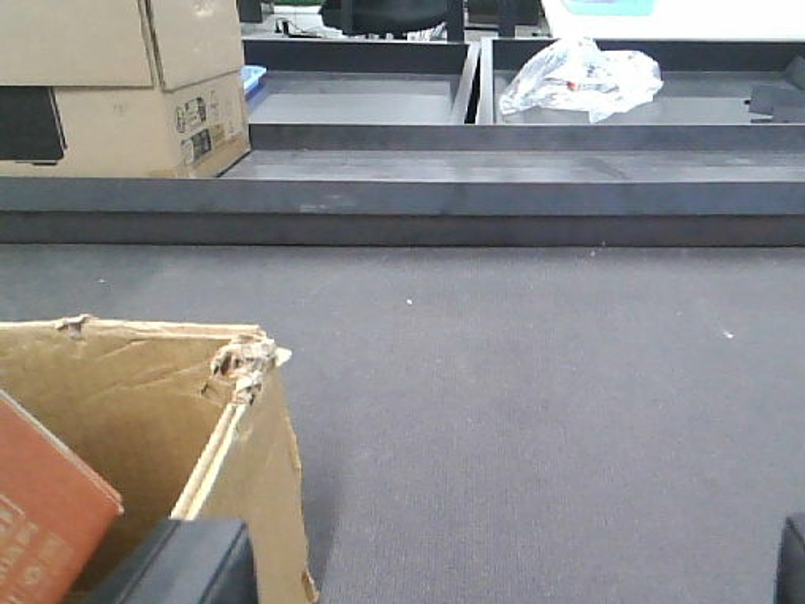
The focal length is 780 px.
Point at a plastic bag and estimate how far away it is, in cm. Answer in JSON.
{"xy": [579, 76], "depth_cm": 151.5}
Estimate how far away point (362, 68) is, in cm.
162.0
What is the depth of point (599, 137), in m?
1.093
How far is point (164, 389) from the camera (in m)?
0.392
